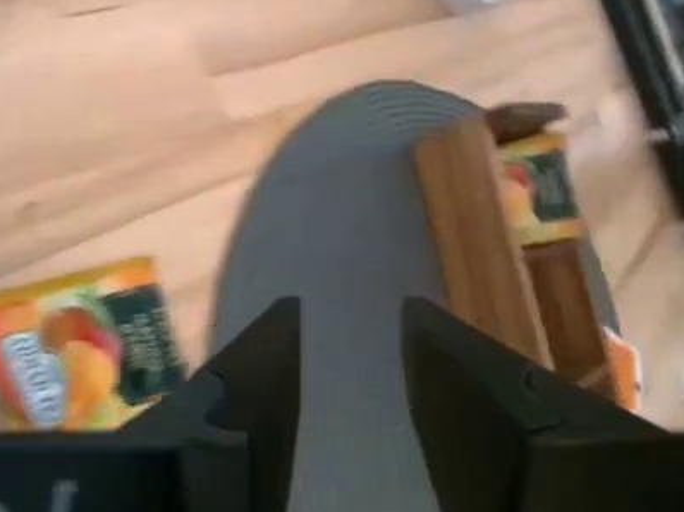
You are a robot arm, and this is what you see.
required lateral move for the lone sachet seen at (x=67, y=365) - left
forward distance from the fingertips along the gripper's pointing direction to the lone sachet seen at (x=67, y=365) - 6 cm
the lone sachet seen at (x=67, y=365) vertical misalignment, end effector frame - 5 cm down
